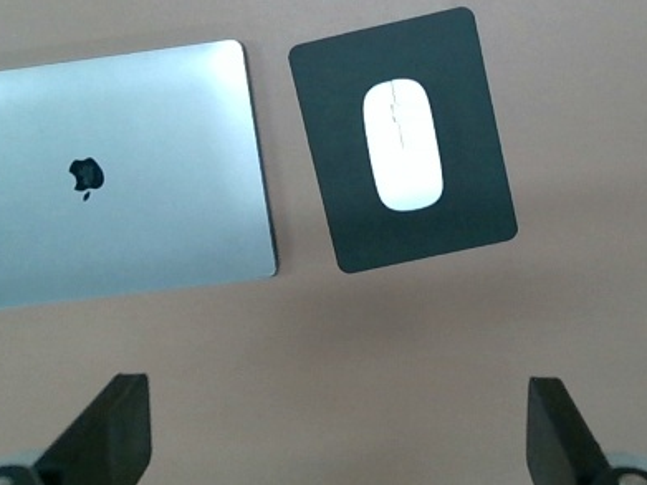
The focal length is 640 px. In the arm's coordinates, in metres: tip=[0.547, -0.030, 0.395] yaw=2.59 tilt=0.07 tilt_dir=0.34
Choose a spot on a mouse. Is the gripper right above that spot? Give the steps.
Mouse: pixel (399, 124)
Spot straight below the gripper: (390, 155)
Gap right in the image ≈ 0.008 m
Gap up in the image ≈ 0.026 m
Image right, in the arm's axes = (cos(yaw), sin(yaw)) = (cos(2.59), sin(2.59)) = (-0.852, 0.524)
Image up, in the arm's axes = (-sin(yaw), cos(yaw)) = (-0.524, -0.852)
Move = gap right × image right + gap up × image up = 0.008 × (-0.852, 0.524) + 0.026 × (-0.524, -0.852) = (-0.020, -0.018) m
Target = tip + move = (0.547, -0.030) + (-0.020, -0.018) = (0.527, -0.048) m
Distance to move = √((-0.020)² + (-0.018)²) = 0.027 m
Lined up (within 0.02 m)? 0.027 ≥ 0.02, so no
